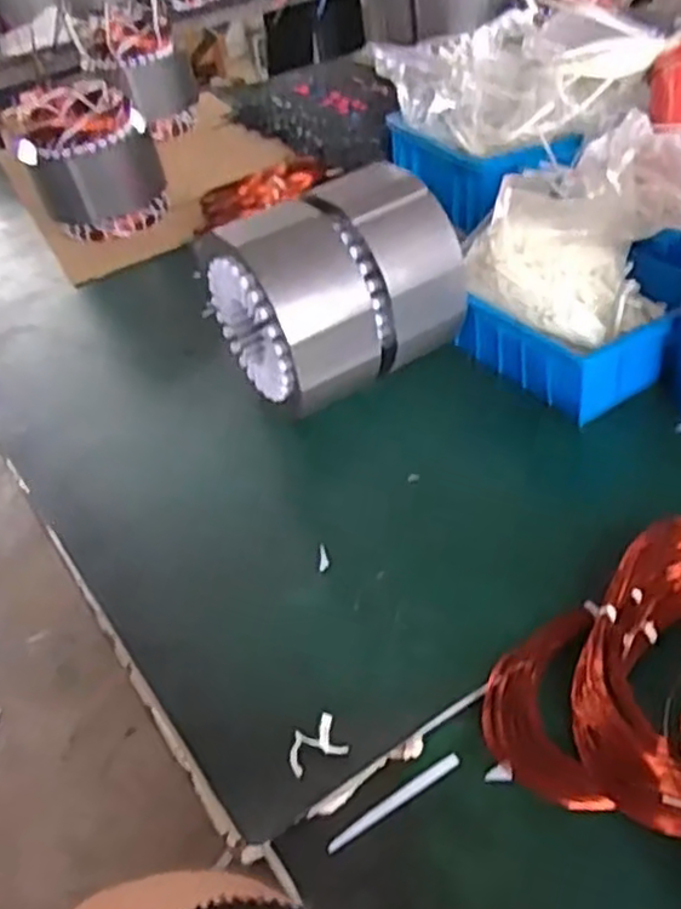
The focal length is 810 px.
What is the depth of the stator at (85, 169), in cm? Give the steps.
Edges: (40, 86), (131, 234)
Real span ≈ 20.3 cm
Span in the image = √((131 - 40)² + (234 - 86)²) = 174 px
Depth = focal length × real span / span in the image = 810 × 20.3 / 174 = 94.5 cm
